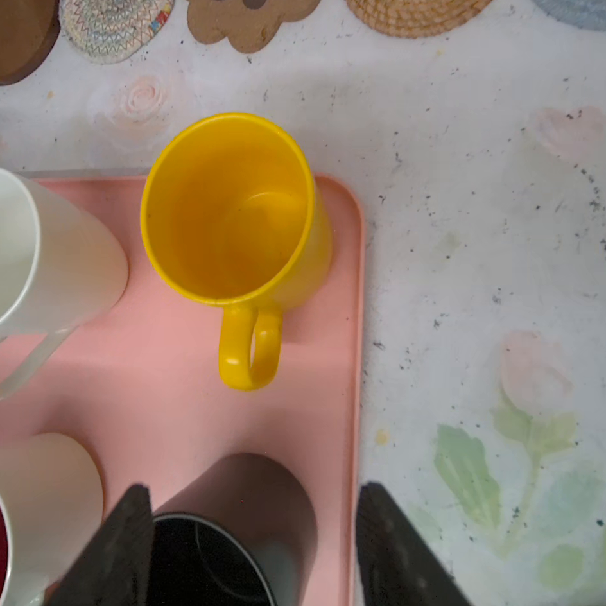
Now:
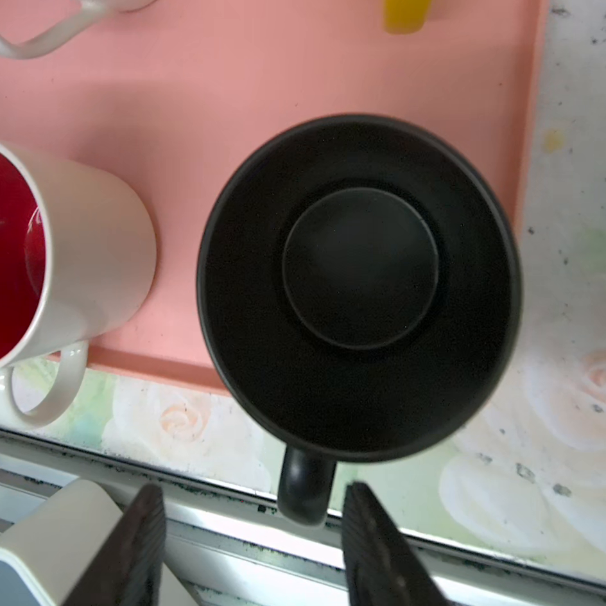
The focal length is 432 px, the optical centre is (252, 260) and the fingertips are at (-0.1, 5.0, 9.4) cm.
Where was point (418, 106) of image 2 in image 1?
[288, 404]
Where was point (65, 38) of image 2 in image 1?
[39, 364]
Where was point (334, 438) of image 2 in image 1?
out of view
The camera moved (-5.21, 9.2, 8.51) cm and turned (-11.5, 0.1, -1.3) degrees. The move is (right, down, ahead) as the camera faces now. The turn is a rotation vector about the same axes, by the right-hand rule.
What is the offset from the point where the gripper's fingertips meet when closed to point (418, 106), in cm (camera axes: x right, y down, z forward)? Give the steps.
Same point in image 1: (288, 404)
Lens distortion: small, but non-square pixels can throw off triangulation
Depth by eye ~ 19.1 cm
Right of the camera ~ 7.3 cm
Down from the camera ~ -6.4 cm
From the fingertips = (right, down, depth) - fingertips = (7.3, -6.4, 19.1) - (-0.1, 5.0, 9.4) = (7.4, -11.4, 9.7) cm
If I closed now, would that point be between the fingertips? no
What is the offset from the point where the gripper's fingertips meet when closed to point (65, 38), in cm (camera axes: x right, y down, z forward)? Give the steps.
Same point in image 1: (39, 364)
Lens distortion: small, but non-square pixels can throw off triangulation
Depth by eye ~ 18.8 cm
Right of the camera ~ -8.2 cm
Down from the camera ~ -9.1 cm
From the fingertips = (right, down, depth) - fingertips = (-8.2, -9.1, 18.8) - (-0.1, 5.0, 9.4) = (-8.1, -14.1, 9.4) cm
If I closed now, would that point be between the fingertips? no
